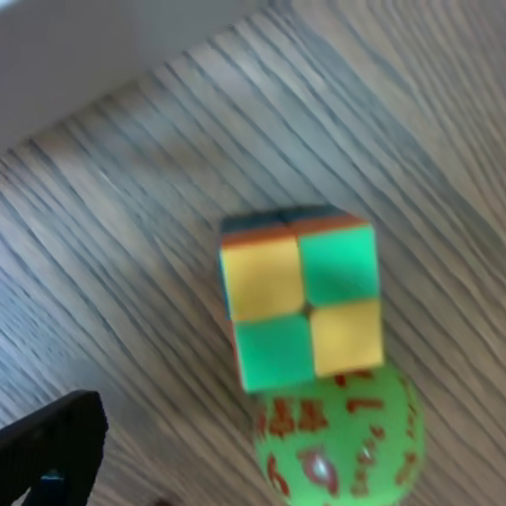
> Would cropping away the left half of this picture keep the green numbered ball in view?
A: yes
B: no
A
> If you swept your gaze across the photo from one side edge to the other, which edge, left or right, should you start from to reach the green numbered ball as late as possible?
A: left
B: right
A
